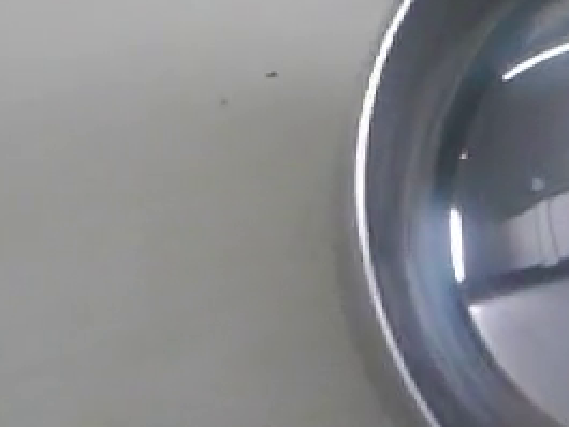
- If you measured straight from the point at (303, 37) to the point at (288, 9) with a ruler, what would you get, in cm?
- 0.8 centimeters
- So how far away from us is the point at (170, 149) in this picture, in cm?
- 24.5 centimeters
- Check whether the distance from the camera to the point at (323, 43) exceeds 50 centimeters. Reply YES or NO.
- NO
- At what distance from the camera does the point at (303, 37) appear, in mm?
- 258 millimeters
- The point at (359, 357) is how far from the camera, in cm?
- 23.4 centimeters
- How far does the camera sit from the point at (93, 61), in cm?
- 25.1 centimeters
